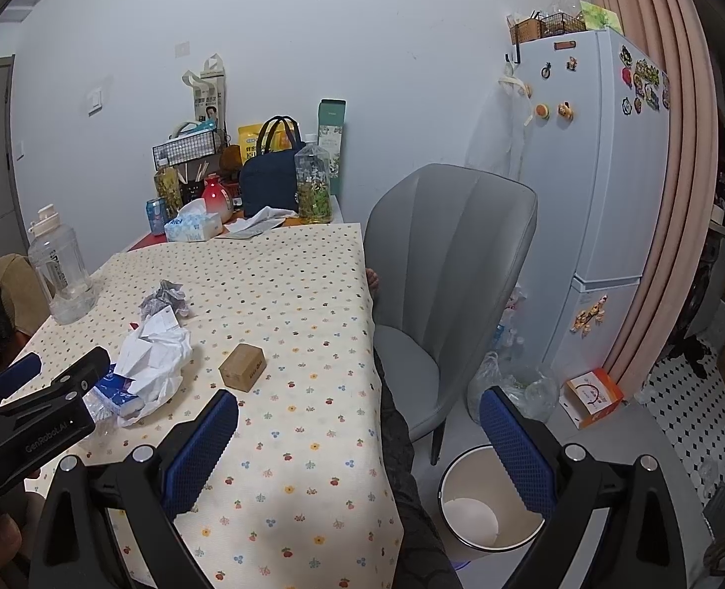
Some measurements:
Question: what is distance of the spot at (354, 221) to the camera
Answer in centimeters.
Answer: approx. 121.1 cm

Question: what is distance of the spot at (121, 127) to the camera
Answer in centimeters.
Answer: approx. 83.5 cm

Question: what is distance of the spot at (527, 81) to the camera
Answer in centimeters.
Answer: approx. 83.0 cm

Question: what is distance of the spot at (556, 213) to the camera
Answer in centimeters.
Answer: approx. 89.4 cm

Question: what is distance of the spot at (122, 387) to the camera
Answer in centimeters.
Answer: approx. 24.7 cm

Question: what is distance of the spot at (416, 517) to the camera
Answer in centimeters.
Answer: approx. 28.5 cm

